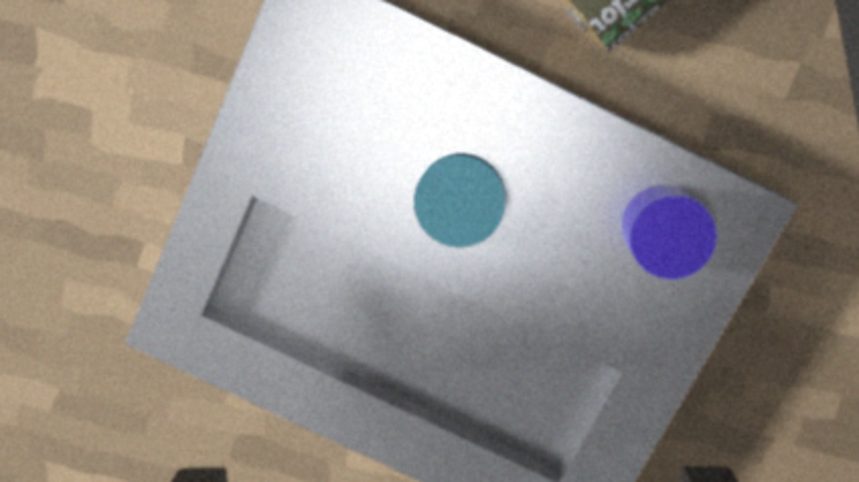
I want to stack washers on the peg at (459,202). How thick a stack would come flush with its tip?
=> around 0.9 cm
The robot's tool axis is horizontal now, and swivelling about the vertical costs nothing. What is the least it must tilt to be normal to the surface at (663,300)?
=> around 90°
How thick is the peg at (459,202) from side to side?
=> around 2.5 cm
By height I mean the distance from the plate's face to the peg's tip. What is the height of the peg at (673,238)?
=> around 1.9 cm
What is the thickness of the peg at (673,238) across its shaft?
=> around 2.2 cm
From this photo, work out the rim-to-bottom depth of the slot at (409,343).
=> around 1.0 cm
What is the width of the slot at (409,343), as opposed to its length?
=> around 4.0 cm
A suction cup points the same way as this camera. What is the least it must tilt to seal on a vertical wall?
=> around 77°
